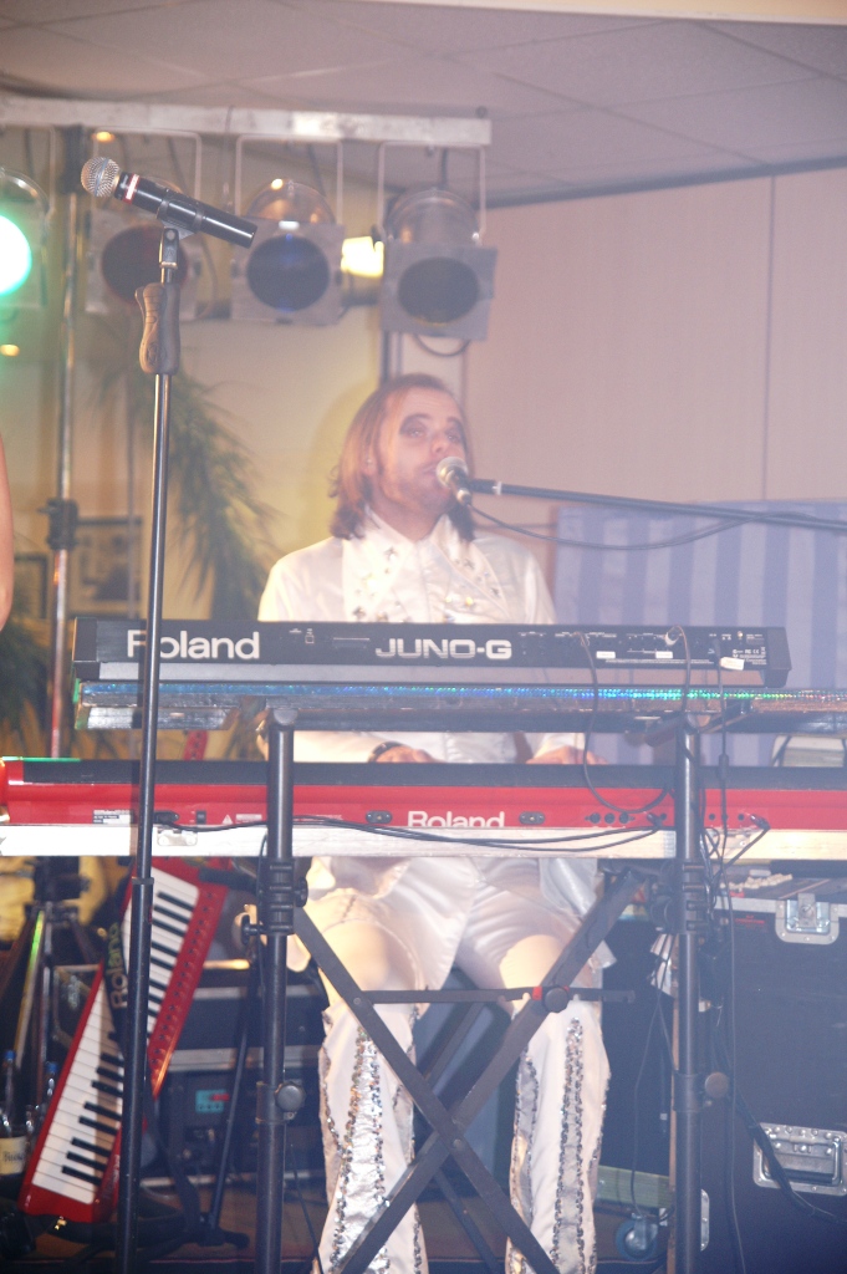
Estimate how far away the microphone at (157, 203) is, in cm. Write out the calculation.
Edge pixels: (81, 170), (253, 239)
Actual span across the view ≈ 23.6 cm
Span in pixels = √((253 − 81)² + (239 − 170)²) = 185 px
Focal length ≈ 2640 px
Distance = focal length × actual span ÷ span in pixels = 2640 × 23.6 ÷ 185 = 336.8 cm
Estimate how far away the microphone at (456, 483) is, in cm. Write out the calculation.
Edge pixels: (437, 464), (471, 502)
Actual span across the view ≈ 7.9 cm
Span in pixels = √((471 − 437)² + (502 − 464)²) = 51 px
Distance = focal length × actual span ÷ span in pixels = 2640 × 7.9 ÷ 51 = 408.9 cm
